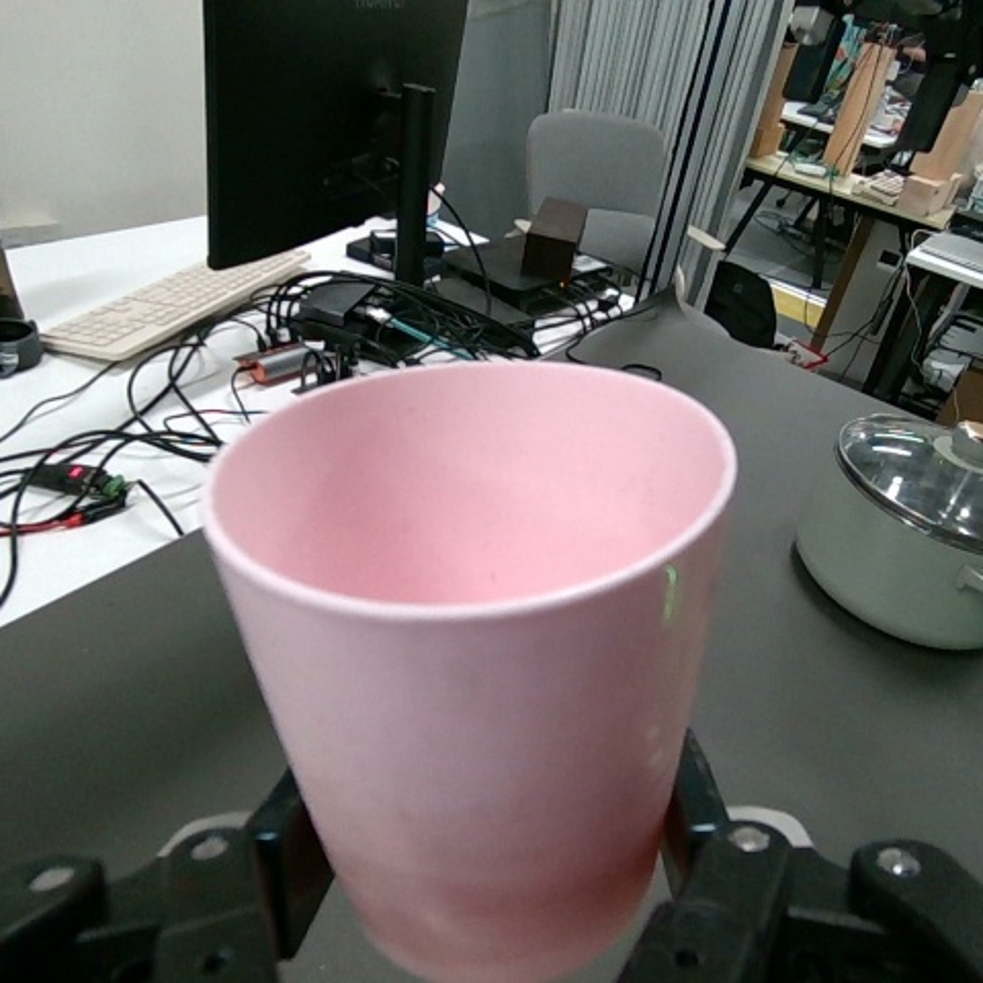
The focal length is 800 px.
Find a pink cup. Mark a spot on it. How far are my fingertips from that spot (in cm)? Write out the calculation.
Where the fingertips would meet: at (505, 800), depth ≈ 16.4 cm
Pink cup: at (463, 553), depth ≈ 14.3 cm
Ahead = object depth - fingertip depth = 14.3 - 16.4 = -2.1 cm
Right of the fingertips ≈ -0.6 cm
Down from the fingertips ≈ -5.3 cm
Total distance = √(ahead² + right² + down²) = √((-2.1)² + (-0.6)² + (-5.3)²) = 5.7 cm
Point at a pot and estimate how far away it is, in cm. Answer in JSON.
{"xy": [932, 533], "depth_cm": 69.4}
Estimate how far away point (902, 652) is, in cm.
76.4
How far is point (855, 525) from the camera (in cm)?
74.9
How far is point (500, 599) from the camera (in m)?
0.146
